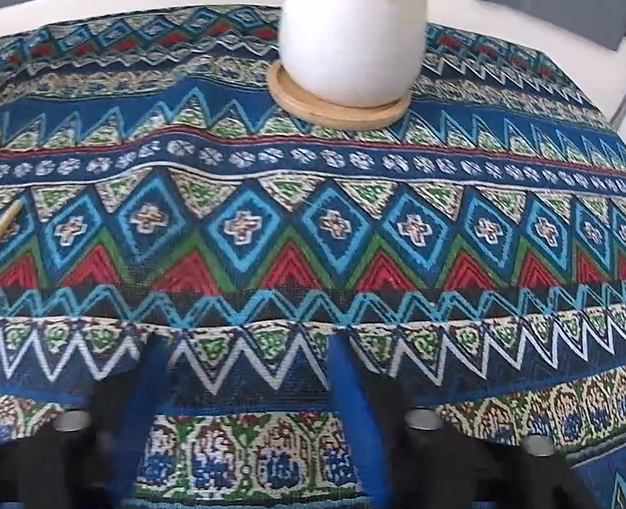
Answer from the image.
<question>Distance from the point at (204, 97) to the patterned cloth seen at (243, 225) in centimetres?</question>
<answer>Straight line: 9.0 cm.</answer>
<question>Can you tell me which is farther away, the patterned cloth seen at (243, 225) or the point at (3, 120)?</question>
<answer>My answer is the point at (3, 120).</answer>
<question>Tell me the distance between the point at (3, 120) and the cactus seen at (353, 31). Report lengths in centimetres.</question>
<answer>Roughly 20.6 cm in a straight line.</answer>
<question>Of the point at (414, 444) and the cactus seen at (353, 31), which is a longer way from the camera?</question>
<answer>The farther one is the cactus seen at (353, 31).</answer>
